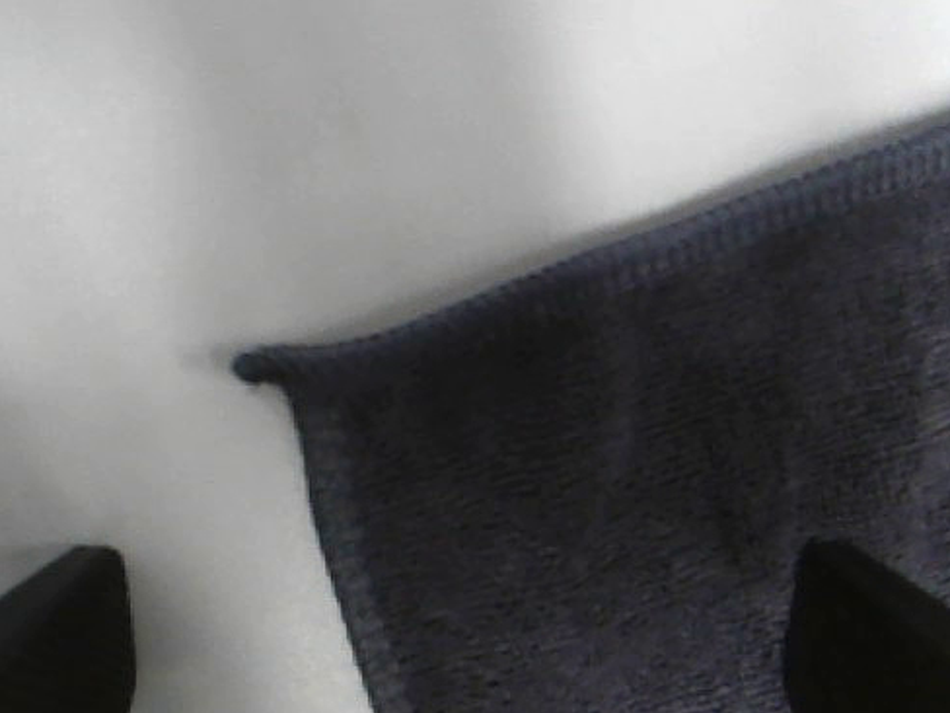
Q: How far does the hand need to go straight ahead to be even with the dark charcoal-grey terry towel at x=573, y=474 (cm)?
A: Approximately 1.3 cm
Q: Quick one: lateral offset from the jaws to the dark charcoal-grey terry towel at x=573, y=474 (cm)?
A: 1.5 cm to the right
